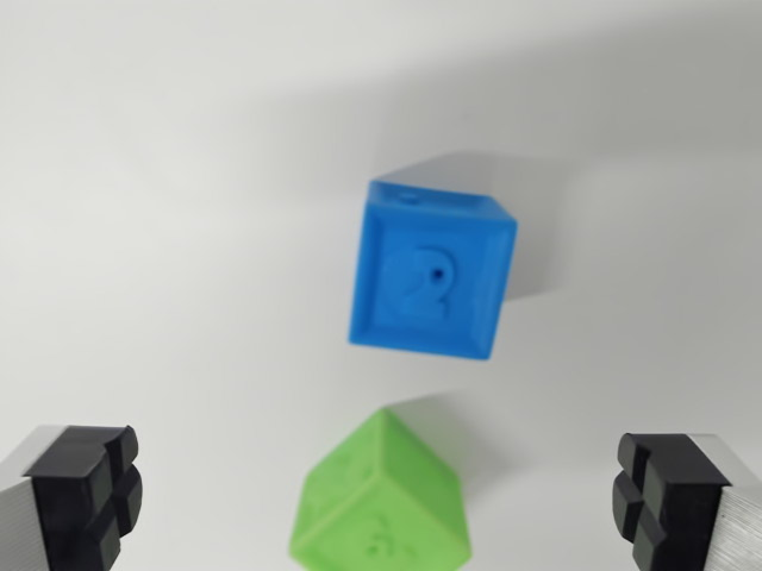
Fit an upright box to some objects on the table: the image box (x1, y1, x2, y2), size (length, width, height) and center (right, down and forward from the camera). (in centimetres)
blue cube: [350, 181, 517, 359], [5.5, 5.3, 5.3], [1.9, -0.9, 24.0] cm

